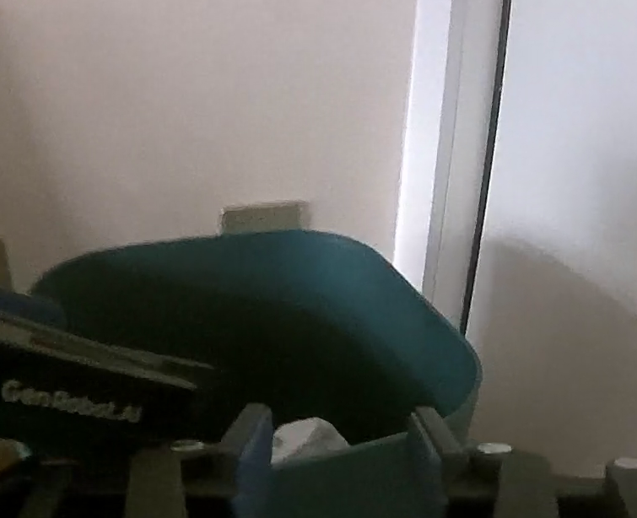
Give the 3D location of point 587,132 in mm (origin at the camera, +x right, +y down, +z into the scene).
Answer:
(185, -89, 413)

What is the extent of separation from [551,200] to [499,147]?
78 millimetres

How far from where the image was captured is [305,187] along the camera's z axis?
21.72 inches

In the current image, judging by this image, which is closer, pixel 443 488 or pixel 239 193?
pixel 443 488

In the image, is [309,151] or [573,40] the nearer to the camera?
[573,40]

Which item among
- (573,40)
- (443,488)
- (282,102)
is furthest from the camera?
(282,102)

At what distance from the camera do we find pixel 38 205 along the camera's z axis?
0.481 metres

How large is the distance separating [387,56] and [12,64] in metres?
0.307

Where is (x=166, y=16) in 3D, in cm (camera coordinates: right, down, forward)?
(-11.7, -18.6, 46.2)

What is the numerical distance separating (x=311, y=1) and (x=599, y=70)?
233mm

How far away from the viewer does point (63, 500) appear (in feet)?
0.260

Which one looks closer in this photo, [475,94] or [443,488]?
[443,488]

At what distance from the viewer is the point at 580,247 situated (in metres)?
0.432

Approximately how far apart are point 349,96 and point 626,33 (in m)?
0.241

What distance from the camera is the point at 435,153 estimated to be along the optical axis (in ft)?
1.690

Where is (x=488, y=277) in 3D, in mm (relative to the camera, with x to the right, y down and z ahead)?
(149, 16, 554)

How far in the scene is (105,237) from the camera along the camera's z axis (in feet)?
1.671

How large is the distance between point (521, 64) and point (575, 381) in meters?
0.248

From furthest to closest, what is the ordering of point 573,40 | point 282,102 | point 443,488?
point 282,102 > point 573,40 > point 443,488

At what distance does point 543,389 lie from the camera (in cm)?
48.8

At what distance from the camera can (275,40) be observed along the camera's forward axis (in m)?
0.496

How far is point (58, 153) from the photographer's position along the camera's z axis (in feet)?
1.553

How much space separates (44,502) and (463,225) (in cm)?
49.6
